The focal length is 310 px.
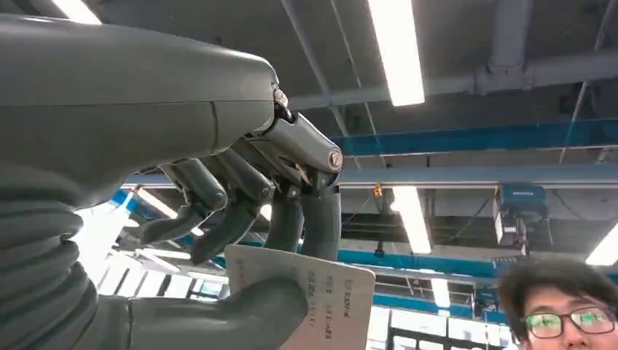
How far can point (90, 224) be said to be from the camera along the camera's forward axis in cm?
391.2

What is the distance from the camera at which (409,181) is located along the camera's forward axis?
8.237 feet

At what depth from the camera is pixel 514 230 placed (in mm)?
1890

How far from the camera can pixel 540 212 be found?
193.4 cm

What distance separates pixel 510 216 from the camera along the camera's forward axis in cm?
195.8

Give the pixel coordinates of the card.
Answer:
[321,299]
